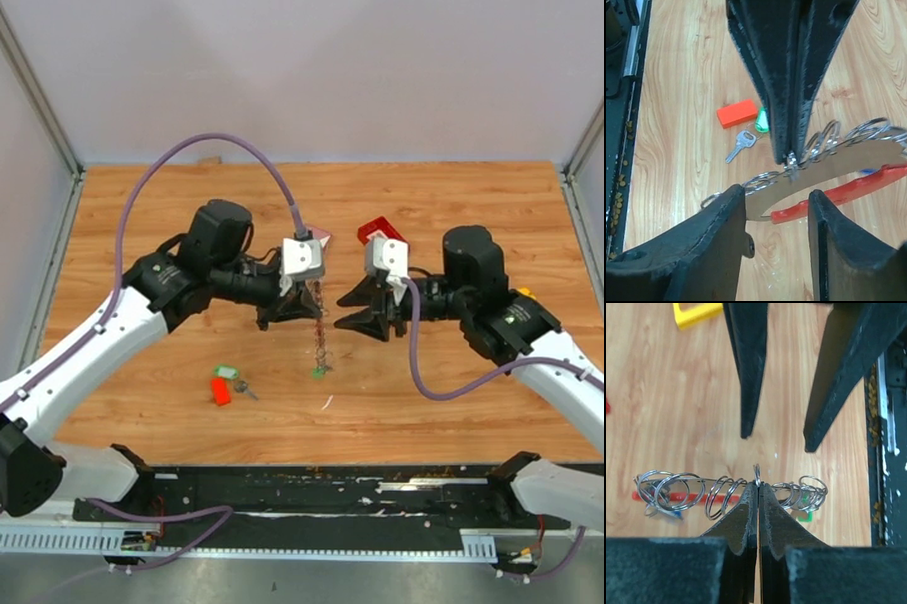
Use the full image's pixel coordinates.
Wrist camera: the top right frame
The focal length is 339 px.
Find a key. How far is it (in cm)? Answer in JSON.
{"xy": [741, 145], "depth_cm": 44.4}
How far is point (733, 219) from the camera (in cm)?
11.9
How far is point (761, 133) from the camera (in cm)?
45.6
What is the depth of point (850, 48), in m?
0.54
